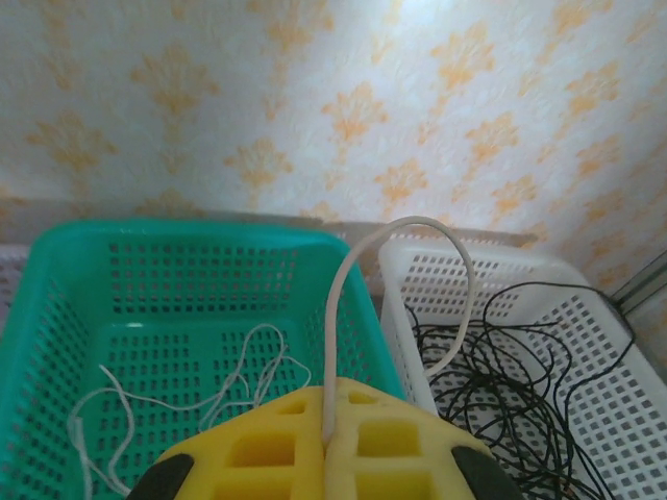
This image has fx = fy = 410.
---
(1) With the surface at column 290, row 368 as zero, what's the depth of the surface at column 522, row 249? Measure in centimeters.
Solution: Around 8.7 cm.
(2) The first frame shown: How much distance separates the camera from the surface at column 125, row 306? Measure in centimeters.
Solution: Around 37.8 cm.
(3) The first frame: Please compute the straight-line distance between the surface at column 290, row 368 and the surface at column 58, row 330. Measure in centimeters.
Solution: Around 19.9 cm.
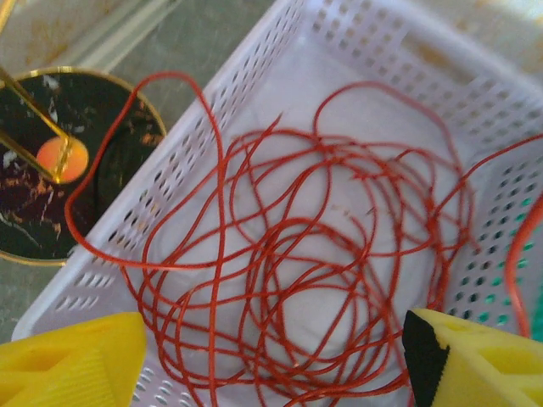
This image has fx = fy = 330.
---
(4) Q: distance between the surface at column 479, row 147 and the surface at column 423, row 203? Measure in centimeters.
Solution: Around 8.4 cm.
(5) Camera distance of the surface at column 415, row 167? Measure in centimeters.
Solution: Around 30.8 cm.
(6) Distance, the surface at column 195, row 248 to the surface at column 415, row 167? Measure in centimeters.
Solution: Around 21.1 cm.
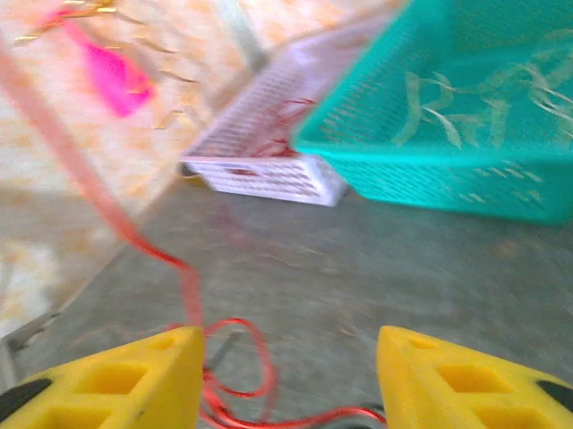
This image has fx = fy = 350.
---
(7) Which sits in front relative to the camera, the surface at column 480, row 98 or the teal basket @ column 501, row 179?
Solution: The teal basket @ column 501, row 179.
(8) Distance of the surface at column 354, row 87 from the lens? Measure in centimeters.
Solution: Around 39.8 cm.
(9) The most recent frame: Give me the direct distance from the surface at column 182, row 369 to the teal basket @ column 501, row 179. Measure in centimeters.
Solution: Around 24.7 cm.
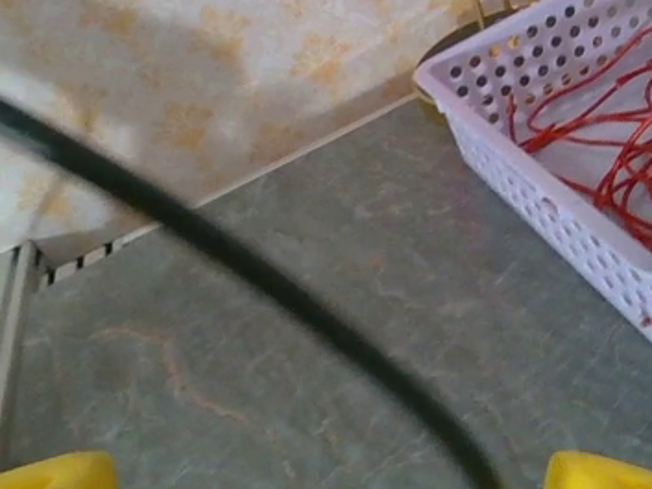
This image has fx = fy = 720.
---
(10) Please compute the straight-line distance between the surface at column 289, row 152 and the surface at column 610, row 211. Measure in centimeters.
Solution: Around 36.1 cm.
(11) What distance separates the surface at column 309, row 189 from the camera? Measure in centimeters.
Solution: Around 57.0 cm.
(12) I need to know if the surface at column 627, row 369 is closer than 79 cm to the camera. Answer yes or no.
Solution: Yes.
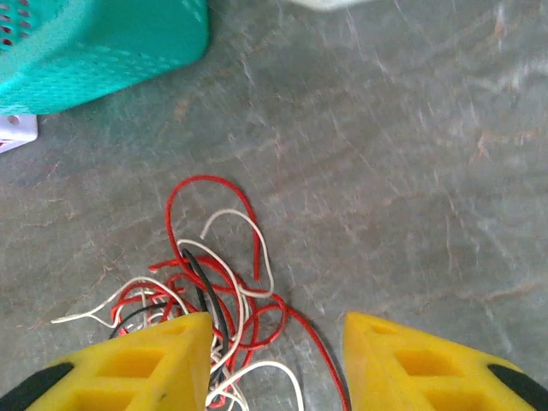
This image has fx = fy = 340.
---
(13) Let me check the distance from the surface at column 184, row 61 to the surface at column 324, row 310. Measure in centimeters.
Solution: Around 18.2 cm.
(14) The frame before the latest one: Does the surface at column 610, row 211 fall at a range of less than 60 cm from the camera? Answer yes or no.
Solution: Yes.
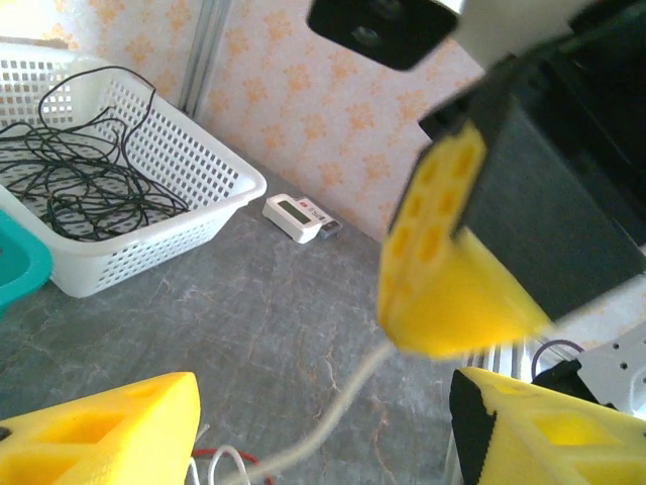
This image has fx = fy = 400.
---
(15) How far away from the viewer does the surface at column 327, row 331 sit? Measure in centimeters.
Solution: Around 48.9 cm.
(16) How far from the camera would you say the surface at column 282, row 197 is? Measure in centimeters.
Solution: Around 63.9 cm.
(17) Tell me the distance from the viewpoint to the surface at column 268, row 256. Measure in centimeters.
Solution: Around 55.4 cm.
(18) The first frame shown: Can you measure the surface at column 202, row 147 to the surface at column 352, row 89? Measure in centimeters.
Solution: Around 13.1 cm.
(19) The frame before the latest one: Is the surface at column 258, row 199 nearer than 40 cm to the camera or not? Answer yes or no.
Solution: Yes.
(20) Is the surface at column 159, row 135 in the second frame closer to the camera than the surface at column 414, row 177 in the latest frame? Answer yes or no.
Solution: No.
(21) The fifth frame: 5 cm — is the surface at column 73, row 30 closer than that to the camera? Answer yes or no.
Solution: No.
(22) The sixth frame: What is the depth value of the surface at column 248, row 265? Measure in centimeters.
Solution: Around 52.1 cm.
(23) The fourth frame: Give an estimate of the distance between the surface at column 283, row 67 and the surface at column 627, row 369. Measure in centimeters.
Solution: Around 42.6 cm.
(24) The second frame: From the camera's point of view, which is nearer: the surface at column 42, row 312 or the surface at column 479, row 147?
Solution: The surface at column 42, row 312.
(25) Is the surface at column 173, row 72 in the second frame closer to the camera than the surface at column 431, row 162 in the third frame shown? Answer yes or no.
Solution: No.
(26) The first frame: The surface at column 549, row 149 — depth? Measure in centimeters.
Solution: Around 41.6 cm.
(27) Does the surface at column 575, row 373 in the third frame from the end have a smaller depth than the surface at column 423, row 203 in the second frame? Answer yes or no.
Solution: No.
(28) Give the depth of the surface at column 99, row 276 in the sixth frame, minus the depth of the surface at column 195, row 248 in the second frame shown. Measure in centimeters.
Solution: 9.3 cm.
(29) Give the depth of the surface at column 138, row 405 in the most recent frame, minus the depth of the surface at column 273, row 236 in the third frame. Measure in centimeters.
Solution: -35.5 cm.
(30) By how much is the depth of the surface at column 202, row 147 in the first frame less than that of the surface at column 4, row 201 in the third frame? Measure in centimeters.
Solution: 21.1 cm.
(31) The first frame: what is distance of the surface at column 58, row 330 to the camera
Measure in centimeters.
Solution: Around 29.9 cm.
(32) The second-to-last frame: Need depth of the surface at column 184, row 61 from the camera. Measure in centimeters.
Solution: Around 22.2 cm.
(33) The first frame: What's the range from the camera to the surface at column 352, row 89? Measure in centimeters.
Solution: Around 32.5 cm.
